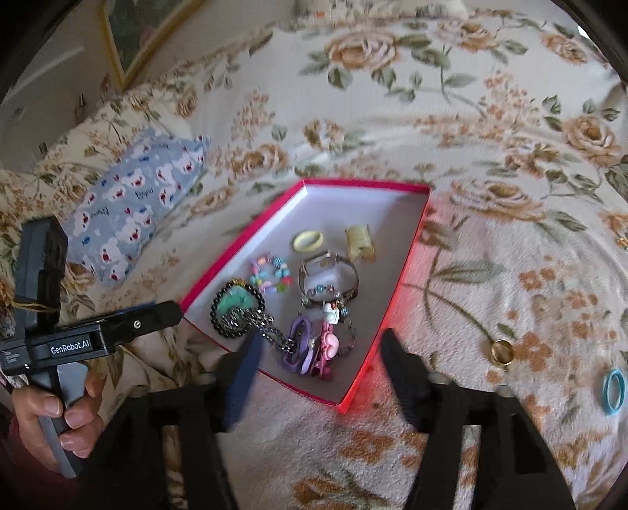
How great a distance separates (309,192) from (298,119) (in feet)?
0.83

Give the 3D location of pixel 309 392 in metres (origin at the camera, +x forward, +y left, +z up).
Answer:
(0.164, 0.007, -0.093)

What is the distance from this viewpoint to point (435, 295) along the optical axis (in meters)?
0.19

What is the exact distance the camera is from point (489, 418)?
52mm

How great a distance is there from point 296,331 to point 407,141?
44.2 cm

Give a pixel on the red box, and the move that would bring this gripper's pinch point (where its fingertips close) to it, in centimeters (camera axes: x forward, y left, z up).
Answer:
(386, 229), offset (14.8, -7.9, 8.4)

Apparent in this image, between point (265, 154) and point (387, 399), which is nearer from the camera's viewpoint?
point (387, 399)

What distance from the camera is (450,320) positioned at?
0.17 meters

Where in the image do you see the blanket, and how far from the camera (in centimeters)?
[510, 274], 17.6 centimeters

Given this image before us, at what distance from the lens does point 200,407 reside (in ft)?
0.20

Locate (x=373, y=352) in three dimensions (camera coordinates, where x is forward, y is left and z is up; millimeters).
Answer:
(165, -39, -60)

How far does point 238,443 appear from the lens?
14.1 centimetres

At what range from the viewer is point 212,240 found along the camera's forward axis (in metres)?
0.39

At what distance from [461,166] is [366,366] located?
0.35 meters

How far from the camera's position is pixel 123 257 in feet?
1.49

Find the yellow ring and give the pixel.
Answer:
(308, 240)

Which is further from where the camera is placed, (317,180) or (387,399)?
(317,180)

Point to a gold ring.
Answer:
[502, 352]

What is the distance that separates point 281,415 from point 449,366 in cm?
12.6

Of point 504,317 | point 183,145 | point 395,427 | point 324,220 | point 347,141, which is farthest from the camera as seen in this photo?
point 183,145

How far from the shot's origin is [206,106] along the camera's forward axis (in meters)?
0.56
